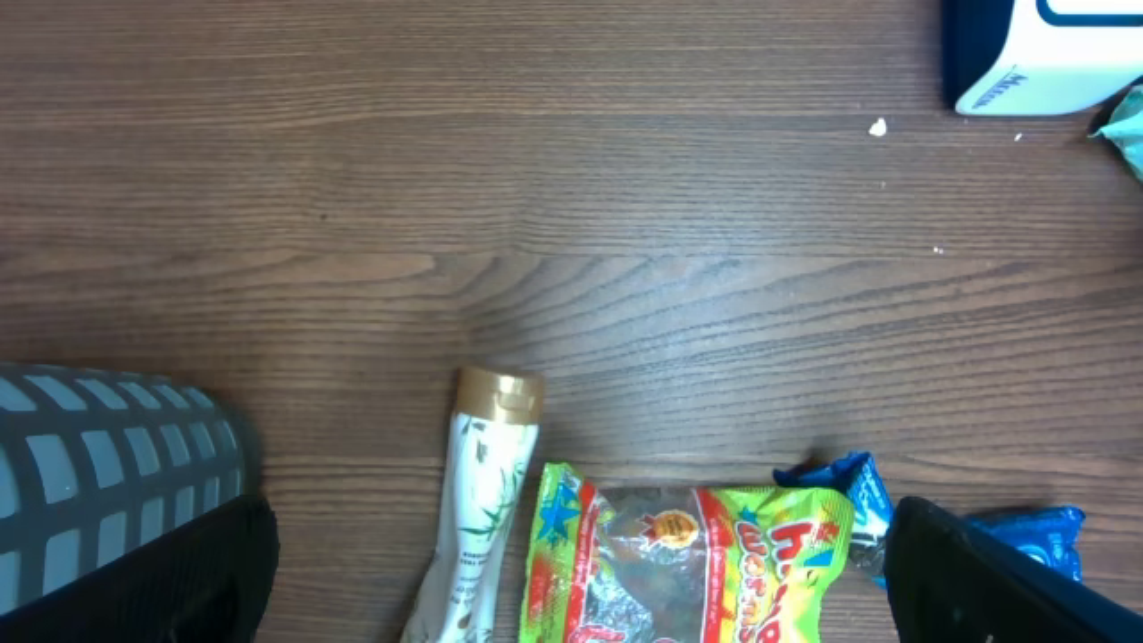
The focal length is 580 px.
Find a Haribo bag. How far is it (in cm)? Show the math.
Location: (665, 565)
Edge pixels: (529, 552), (831, 580)
Apparent span = √((831 − 529)² + (580 − 552)²) = 303 px
True span ≈ 16.6 cm
Distance = focal length × true span ÷ apparent span = 580 × 16.6 ÷ 303 = 31.8 cm
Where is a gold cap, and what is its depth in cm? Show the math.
Location: (497, 393)
Edge pixels: (457, 389), (542, 400)
Apparent span = √((542 − 457)² + (400 − 389)²) = 86 px
True span ≈ 4.6 cm
Distance = focal length × true span ÷ apparent span = 580 × 4.6 ÷ 86 = 31.0 cm
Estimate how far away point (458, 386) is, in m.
0.35
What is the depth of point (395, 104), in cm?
36.1
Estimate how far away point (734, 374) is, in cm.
35.3
